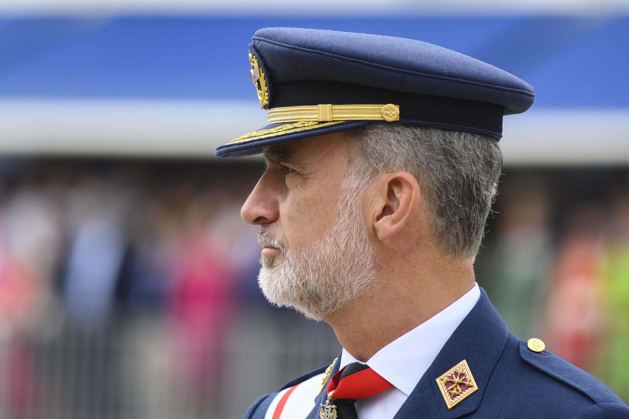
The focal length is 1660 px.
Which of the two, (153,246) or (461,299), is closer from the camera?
(461,299)

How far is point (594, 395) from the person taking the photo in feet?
13.0

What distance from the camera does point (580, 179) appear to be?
20.4 metres

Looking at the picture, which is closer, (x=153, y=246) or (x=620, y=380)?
(x=620, y=380)

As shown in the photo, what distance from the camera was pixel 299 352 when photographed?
51.0ft

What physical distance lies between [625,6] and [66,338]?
7.50 meters

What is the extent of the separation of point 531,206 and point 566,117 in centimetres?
219

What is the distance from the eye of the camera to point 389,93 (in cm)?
451

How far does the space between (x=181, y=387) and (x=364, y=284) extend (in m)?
11.1

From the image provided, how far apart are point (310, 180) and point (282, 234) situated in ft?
0.59

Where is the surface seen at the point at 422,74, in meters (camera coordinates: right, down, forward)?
(0.29, -0.36, 4.43)

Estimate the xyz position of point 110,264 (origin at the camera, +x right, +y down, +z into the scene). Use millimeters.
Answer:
(-2124, 570, 17234)

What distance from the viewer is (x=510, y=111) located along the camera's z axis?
487 centimetres

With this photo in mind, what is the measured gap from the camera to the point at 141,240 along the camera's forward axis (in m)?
17.9

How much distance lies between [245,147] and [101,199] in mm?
14473

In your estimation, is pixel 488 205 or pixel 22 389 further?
pixel 22 389

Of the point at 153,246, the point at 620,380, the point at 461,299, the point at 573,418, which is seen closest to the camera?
the point at 573,418

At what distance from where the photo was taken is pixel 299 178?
470 centimetres

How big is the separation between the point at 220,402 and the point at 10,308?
2.34 metres

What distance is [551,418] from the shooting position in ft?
12.9

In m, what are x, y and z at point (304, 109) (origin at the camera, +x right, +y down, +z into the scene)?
(-0.03, -0.28, 4.64)

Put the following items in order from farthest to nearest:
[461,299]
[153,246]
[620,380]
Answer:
[153,246] → [620,380] → [461,299]

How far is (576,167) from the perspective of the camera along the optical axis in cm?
1997
